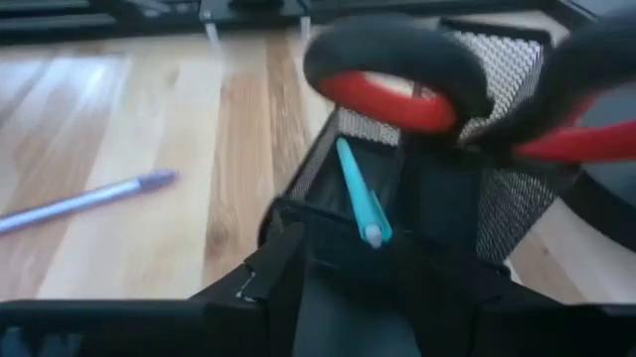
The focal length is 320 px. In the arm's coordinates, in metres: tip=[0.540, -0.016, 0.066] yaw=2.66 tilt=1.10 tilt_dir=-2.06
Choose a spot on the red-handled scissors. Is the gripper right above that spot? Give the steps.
Red-handled scissors: pixel (374, 44)
Going straight down, the gripper lands at: (351, 234)
Offset right in the picture ≈ -0.002 m
Offset up in the picture ≈ -0.001 m
Picture right, in the arm's axes = (cos(yaw), sin(yaw)) = (cos(2.66), sin(2.66)) = (-0.886, 0.463)
Picture up, in the arm's axes = (-sin(yaw), cos(yaw)) = (-0.463, -0.886)
Move = offset right × picture right + offset up × picture up = -0.002 × (-0.886, 0.463) + (-0.001) × (-0.463, -0.886) = (0.002, 0.000) m
New position = tip + move = (0.540, -0.016) + (0.002, 0.000) = (0.542, -0.016) m
Distance to move = √(0.002² + 0.000²) = 0.002 m
Lined up (within 0.02 m)? 0.002 < 0.02, so yes
